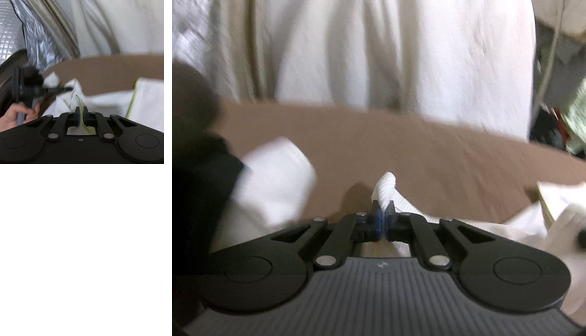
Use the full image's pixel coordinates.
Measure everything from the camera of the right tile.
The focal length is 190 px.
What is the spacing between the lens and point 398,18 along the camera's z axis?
0.35 metres

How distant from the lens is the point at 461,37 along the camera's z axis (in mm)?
379

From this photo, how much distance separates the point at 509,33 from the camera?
349mm

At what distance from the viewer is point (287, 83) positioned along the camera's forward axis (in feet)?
1.65

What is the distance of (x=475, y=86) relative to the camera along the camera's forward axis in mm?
443

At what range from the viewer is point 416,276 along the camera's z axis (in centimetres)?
5.7

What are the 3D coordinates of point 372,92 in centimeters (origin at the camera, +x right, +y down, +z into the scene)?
(-2.5, -20.7, 48.0)

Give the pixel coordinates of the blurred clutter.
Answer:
[567,124]

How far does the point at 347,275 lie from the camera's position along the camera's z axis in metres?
0.06

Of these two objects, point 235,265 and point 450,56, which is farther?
point 450,56

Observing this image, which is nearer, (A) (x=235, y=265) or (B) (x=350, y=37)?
(A) (x=235, y=265)

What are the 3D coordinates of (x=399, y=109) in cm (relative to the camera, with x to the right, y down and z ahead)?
(4.2, -15.0, 45.1)

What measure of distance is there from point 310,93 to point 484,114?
512 mm

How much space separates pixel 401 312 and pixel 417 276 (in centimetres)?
1.6

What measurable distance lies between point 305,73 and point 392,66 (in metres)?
0.26

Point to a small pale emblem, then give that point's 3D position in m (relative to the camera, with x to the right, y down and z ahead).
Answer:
[380, 264], at (-0.001, 0.034, 0.064)

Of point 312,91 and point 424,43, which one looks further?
point 312,91

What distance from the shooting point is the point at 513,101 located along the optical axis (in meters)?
0.45

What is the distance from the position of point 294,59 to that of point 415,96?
378mm
